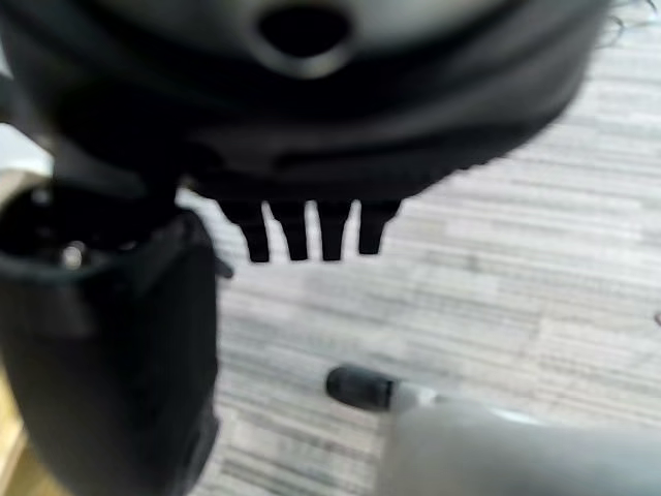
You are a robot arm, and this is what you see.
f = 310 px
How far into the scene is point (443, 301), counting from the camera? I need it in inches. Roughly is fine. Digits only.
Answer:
22
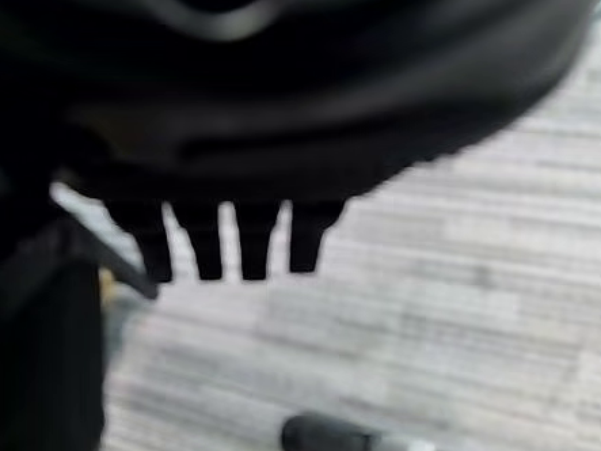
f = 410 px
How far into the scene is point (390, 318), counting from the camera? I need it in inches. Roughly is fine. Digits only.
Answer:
22
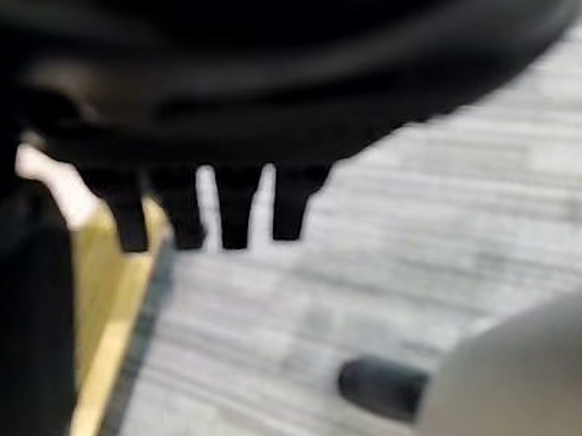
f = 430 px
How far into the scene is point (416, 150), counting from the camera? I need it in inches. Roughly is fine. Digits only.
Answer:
25
